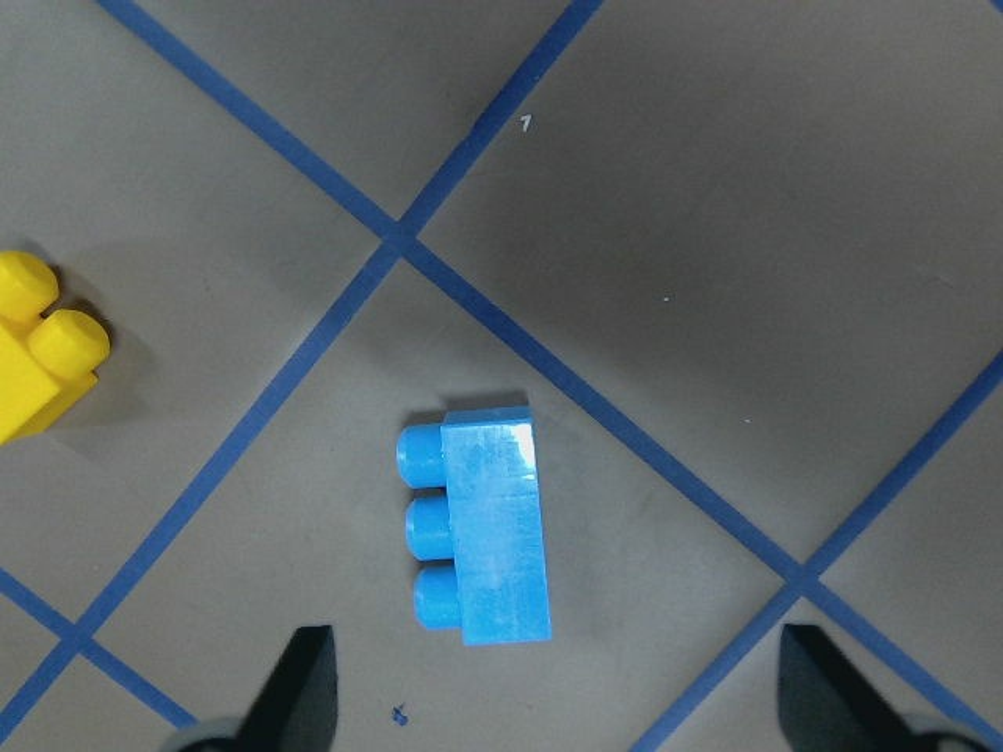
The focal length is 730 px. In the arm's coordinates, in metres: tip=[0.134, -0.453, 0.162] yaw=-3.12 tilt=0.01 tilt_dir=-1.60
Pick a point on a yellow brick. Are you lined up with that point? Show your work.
Yellow brick: pixel (39, 351)
Going straight down, the gripper lands at: (538, 487)
Error right in the picture ~ -0.200 m
Error up in the picture ~ 0.058 m
Picture right, in the arm's axes = (cos(yaw), sin(yaw)) = (cos(-3.12), sin(-3.12)) = (-1.000, -0.022)
Picture up, in the arm's axes = (-sin(yaw), cos(yaw)) = (0.022, -1.000)
Move = error right * picture right + error up * picture up = -0.200 * (-1.000, -0.022) + 0.058 * (0.022, -1.000) = (0.201, -0.054) m
Target = tip + move = (0.134, -0.453) + (0.201, -0.054) = (0.335, -0.507) m
Distance to move = sqrt(0.201**2 + (-0.054)**2) = 0.208 m
Lined up (within 0.02 m)? 0.208 >= 0.02, so no
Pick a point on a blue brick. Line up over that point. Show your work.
Blue brick: pixel (478, 524)
Going straight down, the gripper lands at: (538, 487)
Error right in the picture ~ -0.024 m
Error up in the picture ~ -0.014 m
Picture right, in the arm's axes = (cos(yaw), sin(yaw)) = (cos(-3.12), sin(-3.12)) = (-1.000, -0.022)
Picture up, in the arm's axes = (-sin(yaw), cos(yaw)) = (0.022, -1.000)
Move = error right * picture right + error up * picture up = -0.024 * (-1.000, -0.022) + (-0.014) * (0.022, -1.000) = (0.024, 0.015) m
Target = tip + move = (0.134, -0.453) + (0.024, 0.015) = (0.158, -0.438) m
Distance to move = sqrt(0.024**2 + 0.015**2) = 0.028 m
Already lined up (within 0.02 m)? 0.028 >= 0.02, so no
